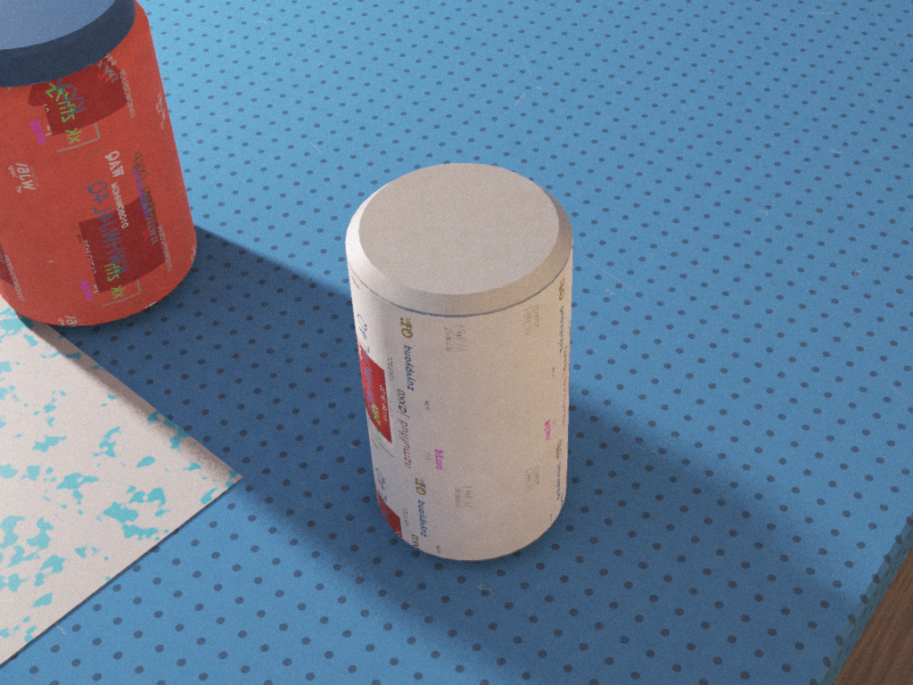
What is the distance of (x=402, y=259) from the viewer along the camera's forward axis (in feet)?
1.329

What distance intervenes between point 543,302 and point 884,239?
0.237 meters

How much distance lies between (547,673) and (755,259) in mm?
210

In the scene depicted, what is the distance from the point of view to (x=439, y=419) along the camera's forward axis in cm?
42.6

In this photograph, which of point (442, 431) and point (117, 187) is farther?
point (117, 187)

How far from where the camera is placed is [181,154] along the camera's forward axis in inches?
25.31

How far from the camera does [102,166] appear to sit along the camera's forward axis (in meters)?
0.512

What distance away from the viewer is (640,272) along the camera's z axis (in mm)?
577

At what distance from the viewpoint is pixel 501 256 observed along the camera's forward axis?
404 mm

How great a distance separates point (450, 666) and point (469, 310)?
4.92 inches

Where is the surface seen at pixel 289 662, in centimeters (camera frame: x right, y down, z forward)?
(-5.3, 10.1, 45.5)

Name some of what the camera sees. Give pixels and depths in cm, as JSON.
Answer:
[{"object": "can", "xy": [464, 356], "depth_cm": 40.6}]

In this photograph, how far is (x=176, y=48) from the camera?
0.703 meters

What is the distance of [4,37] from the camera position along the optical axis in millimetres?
479

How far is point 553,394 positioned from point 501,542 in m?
0.061

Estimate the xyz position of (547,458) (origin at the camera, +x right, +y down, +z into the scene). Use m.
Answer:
(0.029, 0.037, 0.456)

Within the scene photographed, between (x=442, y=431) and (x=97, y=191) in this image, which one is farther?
(x=97, y=191)

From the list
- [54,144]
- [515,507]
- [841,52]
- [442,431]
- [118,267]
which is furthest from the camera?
[841,52]
